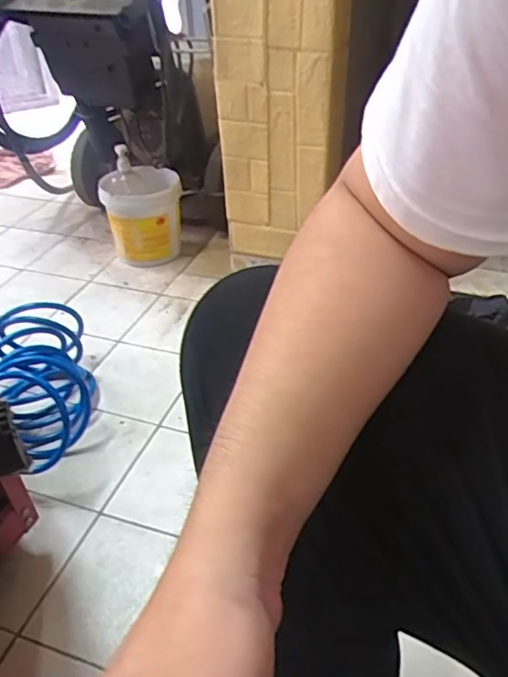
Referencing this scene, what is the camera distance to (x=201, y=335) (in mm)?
424

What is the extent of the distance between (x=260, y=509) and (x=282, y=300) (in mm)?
121

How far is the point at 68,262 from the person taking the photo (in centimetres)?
158.4

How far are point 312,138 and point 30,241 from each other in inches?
37.43

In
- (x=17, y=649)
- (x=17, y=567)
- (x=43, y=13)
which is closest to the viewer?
(x=17, y=649)

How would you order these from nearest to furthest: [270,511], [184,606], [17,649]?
[184,606]
[270,511]
[17,649]

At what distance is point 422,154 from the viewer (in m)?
0.26

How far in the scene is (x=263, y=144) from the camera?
124.6 cm

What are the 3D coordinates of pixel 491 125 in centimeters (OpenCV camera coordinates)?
(9.3, -8.3, 22.5)

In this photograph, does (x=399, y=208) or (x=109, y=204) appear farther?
(x=109, y=204)

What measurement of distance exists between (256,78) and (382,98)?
3.148ft

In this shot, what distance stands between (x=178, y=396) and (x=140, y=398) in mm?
79

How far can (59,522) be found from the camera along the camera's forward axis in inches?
35.24

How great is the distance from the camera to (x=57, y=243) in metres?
1.69

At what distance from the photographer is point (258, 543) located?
0.808 ft

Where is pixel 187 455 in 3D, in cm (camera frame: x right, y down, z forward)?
(-11.7, 20.7, 101.0)

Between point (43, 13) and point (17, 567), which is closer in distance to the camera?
point (17, 567)

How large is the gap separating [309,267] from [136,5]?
42.04 inches

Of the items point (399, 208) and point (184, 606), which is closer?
point (184, 606)

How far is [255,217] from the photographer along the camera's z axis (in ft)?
4.39

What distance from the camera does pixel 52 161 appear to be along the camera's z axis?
2051 mm

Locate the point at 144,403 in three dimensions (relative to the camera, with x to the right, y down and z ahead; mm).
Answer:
(-210, 125, 1103)

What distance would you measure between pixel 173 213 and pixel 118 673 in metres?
1.34
